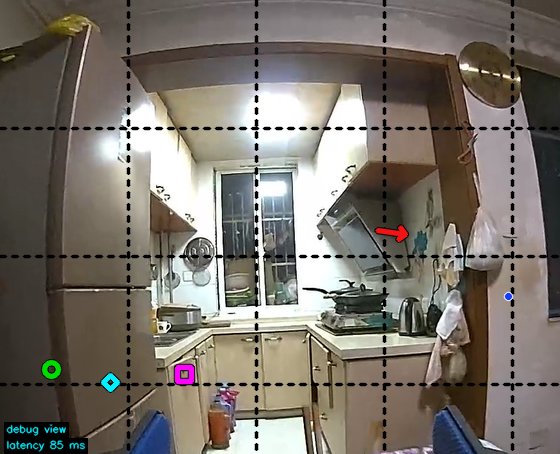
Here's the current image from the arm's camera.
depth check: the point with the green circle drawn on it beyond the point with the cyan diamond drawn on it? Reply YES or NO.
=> NO
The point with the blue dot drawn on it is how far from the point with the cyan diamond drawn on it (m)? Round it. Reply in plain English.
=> About 1.5 meters, straight-line.
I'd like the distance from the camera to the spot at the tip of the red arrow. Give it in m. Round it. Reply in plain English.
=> About 2.4 meters from the camera.
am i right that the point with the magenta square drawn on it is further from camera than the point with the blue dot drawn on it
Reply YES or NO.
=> YES
